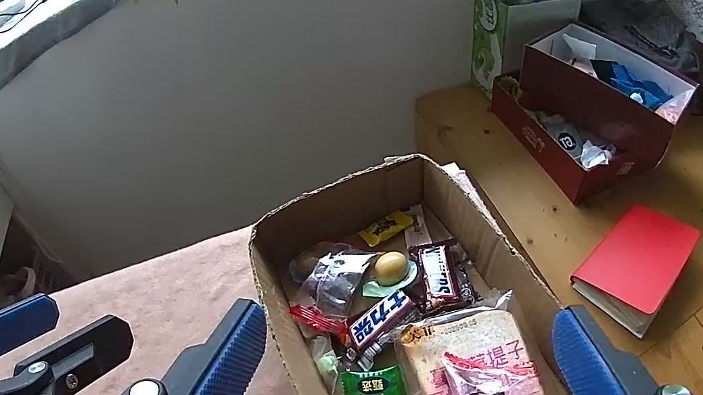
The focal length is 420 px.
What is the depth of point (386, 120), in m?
0.945
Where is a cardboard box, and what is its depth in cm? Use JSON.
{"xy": [330, 212], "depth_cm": 35.8}
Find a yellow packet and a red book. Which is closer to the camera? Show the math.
Yellow packet: pixel (398, 221), depth ~ 38.1 cm
Red book: pixel (631, 270), depth ~ 57.0 cm
Comparison: 38.1 < 57.0
Closer: yellow packet
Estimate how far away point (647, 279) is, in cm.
54.7
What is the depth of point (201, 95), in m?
0.705
